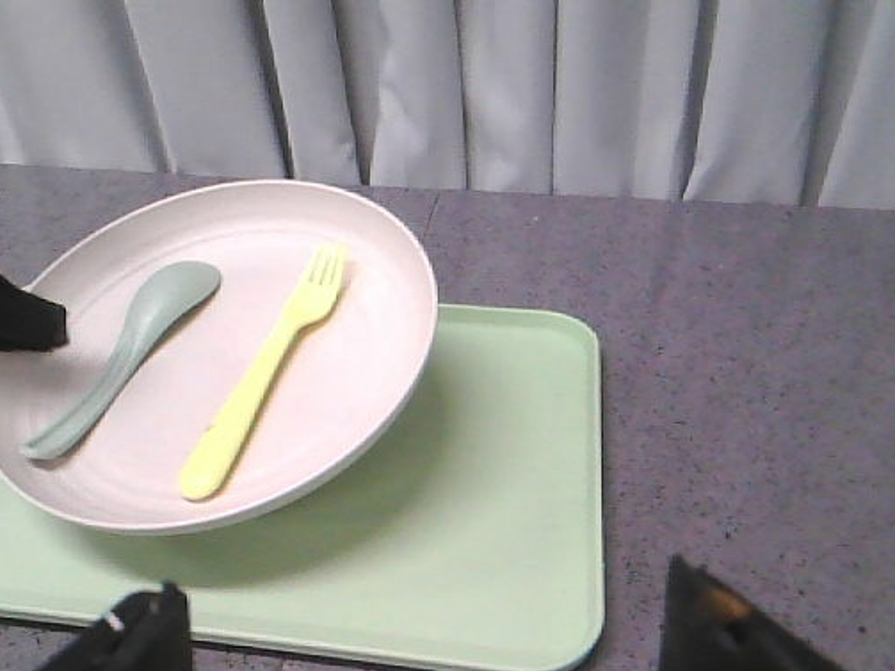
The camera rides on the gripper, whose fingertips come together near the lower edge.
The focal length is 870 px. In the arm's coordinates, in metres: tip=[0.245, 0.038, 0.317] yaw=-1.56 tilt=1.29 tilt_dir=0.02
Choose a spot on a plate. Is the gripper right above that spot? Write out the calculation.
Plate: at (358, 303)
Spot straight below the gripper: below the image
Error right in the image ≈ -0.035 m
Error up in the image ≈ 0.325 m
Image right, in the arm's axes = (cos(yaw), sin(yaw)) = (cos(-1.56), sin(-1.56)) = (0.011, -1.000)
Image up, in the arm's axes = (-sin(yaw), cos(yaw)) = (1.000, 0.011)
Move = error right * image right + error up * image up = -0.035 * (0.011, -1.000) + 0.325 * (1.000, 0.011) = (0.325, 0.039) m
Goal = tip + move = (0.245, 0.038) + (0.325, 0.039) = (0.570, 0.077) m
Distance to move = sqrt(0.325^2 + 0.039^2) = 0.327 m
Lined up (within 0.02 m)? 0.327 >= 0.02, so no
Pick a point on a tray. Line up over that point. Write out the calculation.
Tray: at (499, 536)
Spot straight below the gripper: below the image
Error right in the image ≈ 0.029 m
Error up in the image ≈ 0.219 m
Image right, in the arm's axes = (cos(yaw), sin(yaw)) = (cos(-1.56), sin(-1.56)) = (0.011, -1.000)
Image up, in the arm's axes = (-sin(yaw), cos(yaw)) = (1.000, 0.011)
Move = error right * image right + error up * image up = 0.029 * (0.011, -1.000) + 0.219 * (1.000, 0.011) = (0.219, -0.027) m
Goal = tip + move = (0.245, 0.038) + (0.219, -0.027) = (0.464, 0.011) m
Distance to move = sqrt(0.219^2 + (-0.027)^2) = 0.221 m
Already lined up (within 0.02 m)? 0.221 >= 0.02, so no
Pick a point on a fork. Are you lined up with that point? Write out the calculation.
Fork: at (264, 379)
Spot straight below the gripper: below the image
Error right in the image ≈ -0.084 m
Error up in the image ≈ 0.290 m
Image right, in the arm's axes = (cos(yaw), sin(yaw)) = (cos(-1.56), sin(-1.56)) = (0.011, -1.000)
Image up, in the arm's axes = (-sin(yaw), cos(yaw)) = (1.000, 0.011)
Move = error right * image right + error up * image up = -0.084 * (0.011, -1.000) + 0.290 * (1.000, 0.011) = (0.289, 0.087) m
Goal = tip + move = (0.245, 0.038) + (0.289, 0.087) = (0.534, 0.125) m
Distance to move = sqrt(0.289^2 + 0.087^2) = 0.302 m
Lined up (within 0.02 m)? 0.302 >= 0.02, so no
